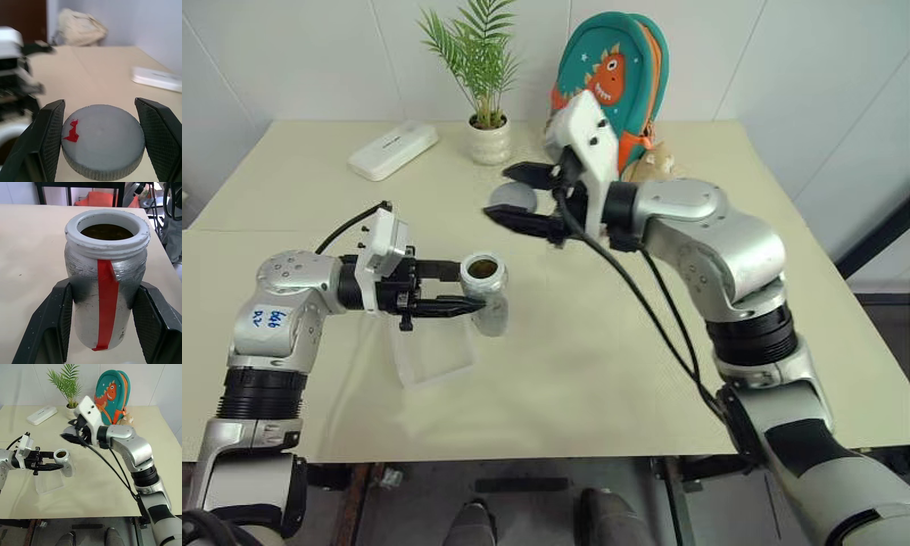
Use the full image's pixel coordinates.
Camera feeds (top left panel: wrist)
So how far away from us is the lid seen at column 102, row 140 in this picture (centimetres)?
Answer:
About 7.9 centimetres
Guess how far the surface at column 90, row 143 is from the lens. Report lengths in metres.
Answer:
About 0.078 metres
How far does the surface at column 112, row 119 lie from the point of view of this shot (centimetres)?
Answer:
About 9.0 centimetres
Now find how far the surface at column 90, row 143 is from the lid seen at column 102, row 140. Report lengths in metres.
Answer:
About 0.007 metres
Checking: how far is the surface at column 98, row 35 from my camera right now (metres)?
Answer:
About 1.015 metres
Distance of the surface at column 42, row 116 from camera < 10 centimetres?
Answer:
Yes
